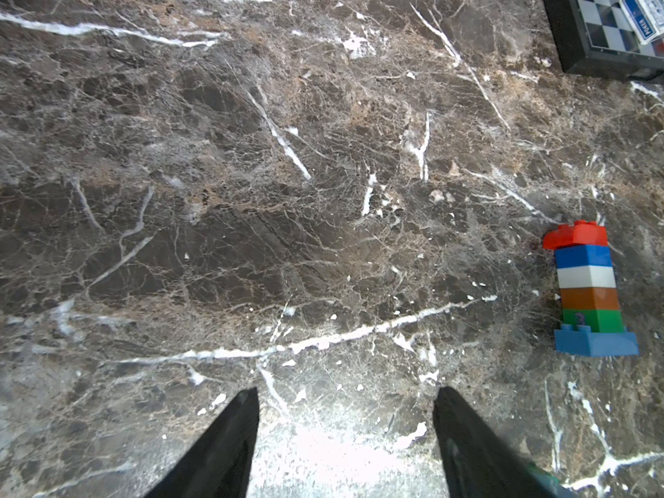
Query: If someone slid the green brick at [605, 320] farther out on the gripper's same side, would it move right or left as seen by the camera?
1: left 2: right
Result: 2
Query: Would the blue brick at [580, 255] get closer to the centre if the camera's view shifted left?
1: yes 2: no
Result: 2
